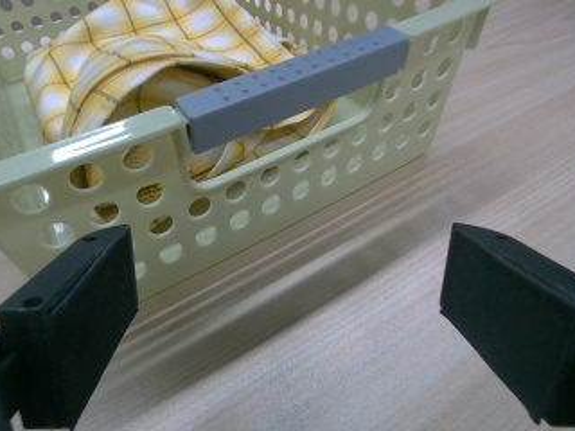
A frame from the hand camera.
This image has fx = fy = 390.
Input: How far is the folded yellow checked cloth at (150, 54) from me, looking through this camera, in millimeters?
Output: It's roughly 162 mm from the lens.
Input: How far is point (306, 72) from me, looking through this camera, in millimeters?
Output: It's roughly 112 mm from the lens.
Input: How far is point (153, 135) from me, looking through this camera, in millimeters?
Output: It's roughly 95 mm from the lens.
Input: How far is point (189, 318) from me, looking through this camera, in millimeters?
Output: It's roughly 149 mm from the lens.
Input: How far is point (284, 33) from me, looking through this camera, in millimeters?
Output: It's roughly 281 mm from the lens.
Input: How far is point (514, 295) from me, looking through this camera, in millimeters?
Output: It's roughly 76 mm from the lens.
